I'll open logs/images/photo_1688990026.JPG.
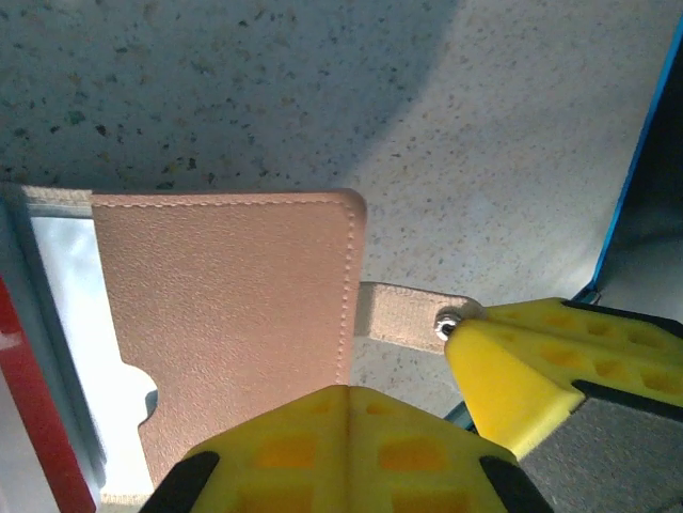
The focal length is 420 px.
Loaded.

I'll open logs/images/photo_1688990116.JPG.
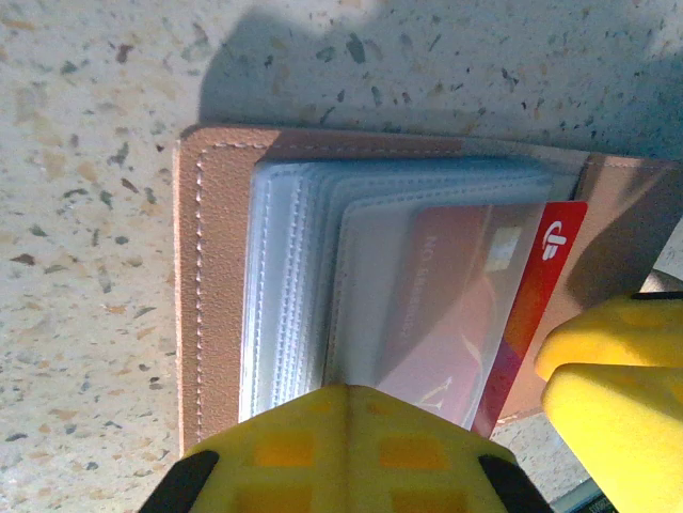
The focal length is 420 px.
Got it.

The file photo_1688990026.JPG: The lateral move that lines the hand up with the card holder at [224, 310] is 0.030 meters to the left.
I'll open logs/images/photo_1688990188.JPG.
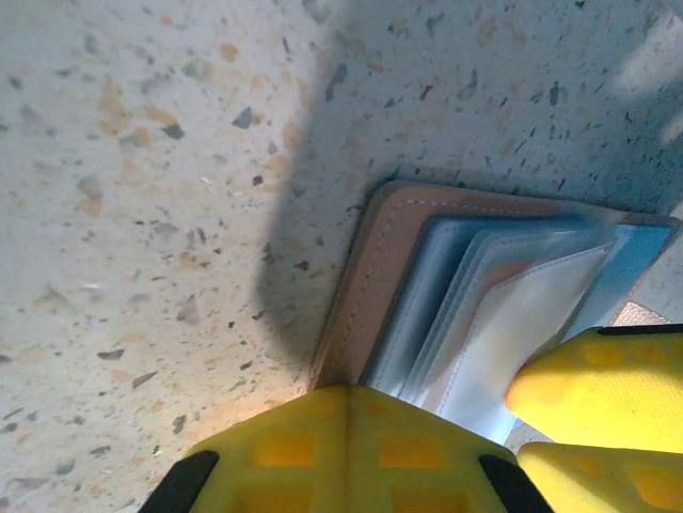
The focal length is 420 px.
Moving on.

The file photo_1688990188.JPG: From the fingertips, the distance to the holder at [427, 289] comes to 0.034 meters.
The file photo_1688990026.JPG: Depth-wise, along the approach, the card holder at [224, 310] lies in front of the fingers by 0.016 meters.
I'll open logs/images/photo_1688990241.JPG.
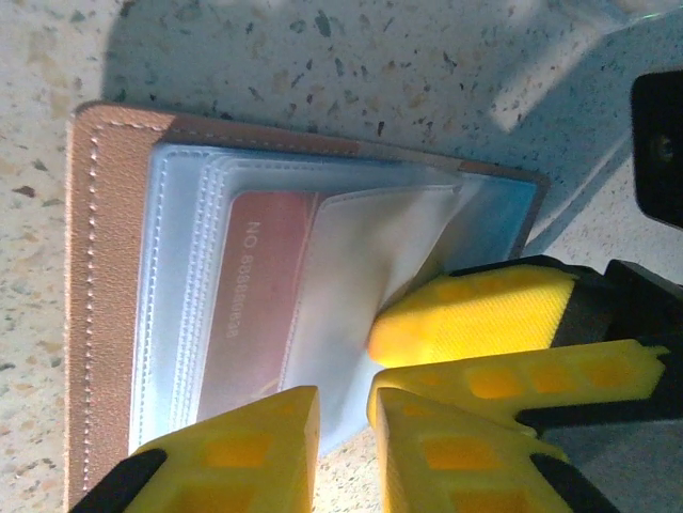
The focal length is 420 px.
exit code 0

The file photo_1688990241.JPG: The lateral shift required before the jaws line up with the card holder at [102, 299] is 0.050 meters to the left.
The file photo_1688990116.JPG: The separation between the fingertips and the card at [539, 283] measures 0.060 meters.
